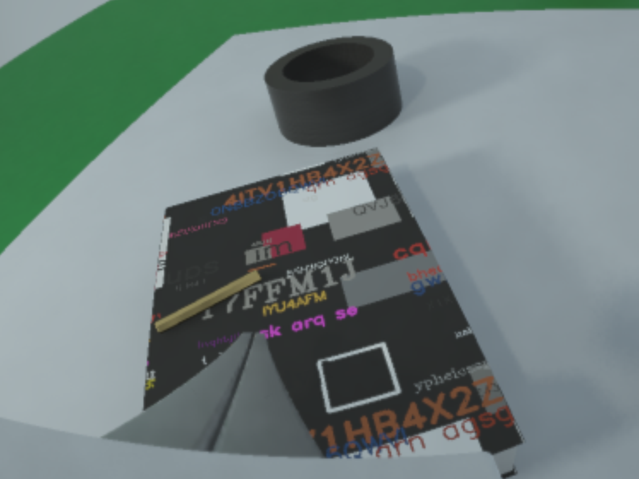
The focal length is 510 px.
does the point at (301,312) sit further than 40 cm away from the lens
Return a boolean. Answer: False
Give me the depth of the book seen at (332,313). Roughly is fine. Answer: 22 cm.
How far back from the lens is the point at (356,45)? Roughly is fine. Answer: The depth is 41 cm.
If I'm looking through this camera, how far away is the point at (540,315)? Roughly is fine. Answer: Roughly 23 cm from the viewpoint.
Camera distance of the point at (113,269)? Roughly is fine. Answer: It's 33 cm away.
